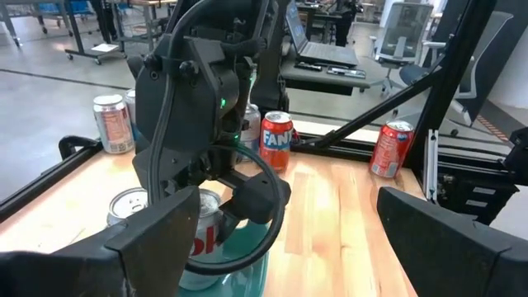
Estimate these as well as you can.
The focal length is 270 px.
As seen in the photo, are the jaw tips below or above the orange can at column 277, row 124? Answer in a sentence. In the photo, the jaw tips are below the orange can at column 277, row 124.
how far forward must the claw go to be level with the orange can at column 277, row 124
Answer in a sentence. In the gripper's forward direction, the gap from the tips to the orange can at column 277, row 124 measures 0.416 m.
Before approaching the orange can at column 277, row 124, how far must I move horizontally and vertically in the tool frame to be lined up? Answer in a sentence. It's 0.010 m right and 0.074 m down in the gripper's frame.
